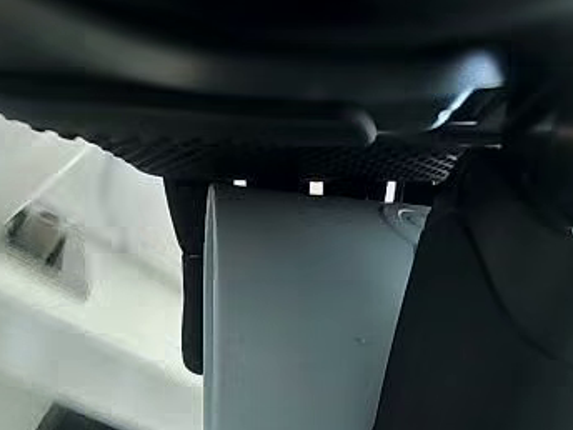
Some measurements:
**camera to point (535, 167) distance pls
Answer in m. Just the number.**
0.061

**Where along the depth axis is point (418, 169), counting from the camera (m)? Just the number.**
0.097

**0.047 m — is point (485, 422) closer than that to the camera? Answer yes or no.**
No.

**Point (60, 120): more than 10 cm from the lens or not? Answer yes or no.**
No.

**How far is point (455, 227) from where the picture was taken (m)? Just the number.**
0.068

